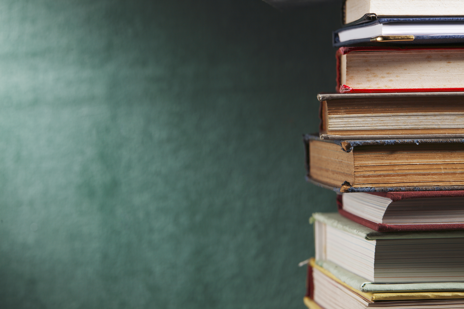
In the real world, the longest dimension of the gold metal clasp is about three centimetres.
From where the picture was taken, the gold metal clasp is about thirty-seven centimetres away.
